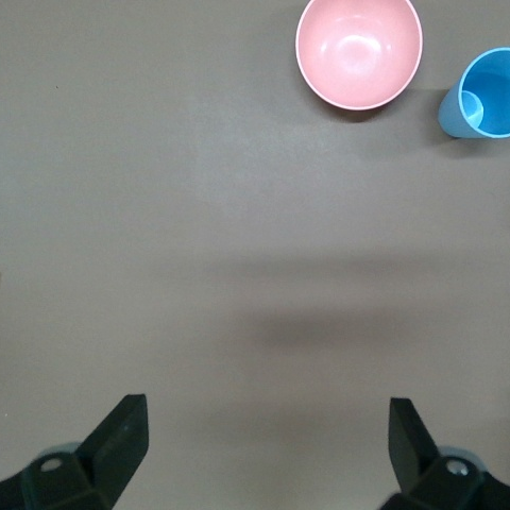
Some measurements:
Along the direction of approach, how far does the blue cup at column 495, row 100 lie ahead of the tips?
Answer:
12.7 inches
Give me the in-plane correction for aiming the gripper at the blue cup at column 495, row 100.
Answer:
Right 9.3 inches, up 7.9 inches
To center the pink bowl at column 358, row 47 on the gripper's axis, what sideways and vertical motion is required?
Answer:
Right 3.3 inches, up 10.4 inches
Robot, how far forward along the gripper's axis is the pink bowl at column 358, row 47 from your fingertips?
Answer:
13.4 inches
